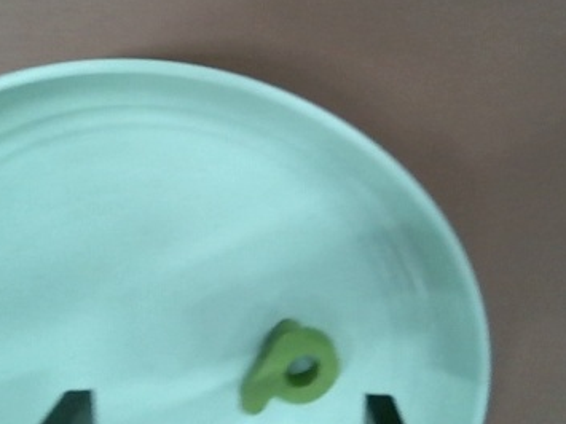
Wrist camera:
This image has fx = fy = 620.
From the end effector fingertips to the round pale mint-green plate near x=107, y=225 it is 6.4 cm.
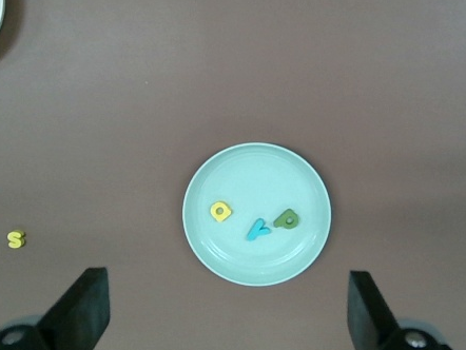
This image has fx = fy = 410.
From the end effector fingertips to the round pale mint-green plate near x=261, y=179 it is 39.3 cm.
